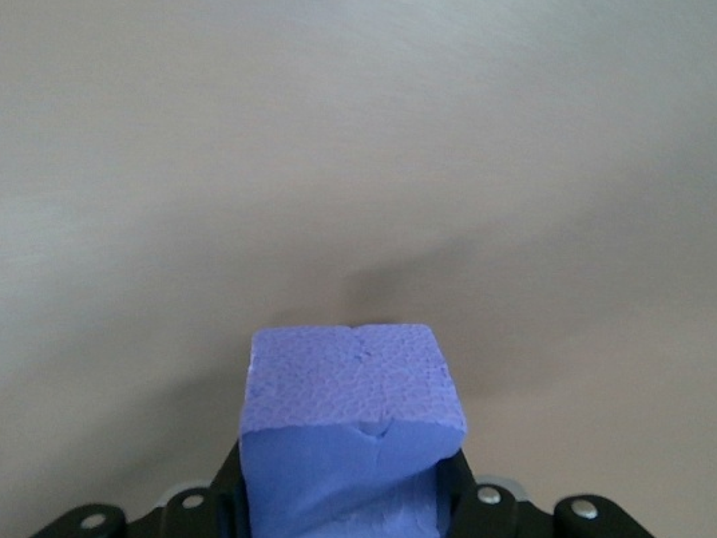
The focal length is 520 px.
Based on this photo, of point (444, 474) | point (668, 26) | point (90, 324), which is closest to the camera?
point (444, 474)

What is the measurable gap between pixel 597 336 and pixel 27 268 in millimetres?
245

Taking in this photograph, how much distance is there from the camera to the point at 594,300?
0.224 m

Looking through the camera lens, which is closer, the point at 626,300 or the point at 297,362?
the point at 297,362

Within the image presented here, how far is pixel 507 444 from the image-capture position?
241 millimetres

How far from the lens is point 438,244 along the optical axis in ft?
0.711

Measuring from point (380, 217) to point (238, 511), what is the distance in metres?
0.124

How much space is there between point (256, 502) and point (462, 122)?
153 millimetres

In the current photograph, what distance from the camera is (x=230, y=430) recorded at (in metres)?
0.237

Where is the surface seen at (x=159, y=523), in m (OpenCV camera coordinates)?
(-0.043, 0.056, 0.116)

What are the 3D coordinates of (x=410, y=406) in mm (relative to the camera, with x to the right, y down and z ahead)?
(14, 37, 139)

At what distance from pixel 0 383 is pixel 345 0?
8.43 inches

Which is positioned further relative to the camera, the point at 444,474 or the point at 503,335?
the point at 503,335

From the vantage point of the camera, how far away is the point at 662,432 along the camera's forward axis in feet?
0.792

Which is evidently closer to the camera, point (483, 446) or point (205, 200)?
point (205, 200)

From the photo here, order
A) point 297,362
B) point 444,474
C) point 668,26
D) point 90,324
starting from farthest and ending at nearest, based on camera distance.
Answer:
point 90,324 > point 668,26 > point 297,362 > point 444,474

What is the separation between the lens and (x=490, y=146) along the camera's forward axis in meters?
0.207

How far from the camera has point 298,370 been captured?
0.152 m

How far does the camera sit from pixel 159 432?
23.6 centimetres

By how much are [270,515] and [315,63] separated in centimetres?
15.6

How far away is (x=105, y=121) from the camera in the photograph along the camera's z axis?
0.202m

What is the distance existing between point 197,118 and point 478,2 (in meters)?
0.117

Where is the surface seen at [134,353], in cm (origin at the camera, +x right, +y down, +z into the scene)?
(-9.6, 3.6, 22.7)
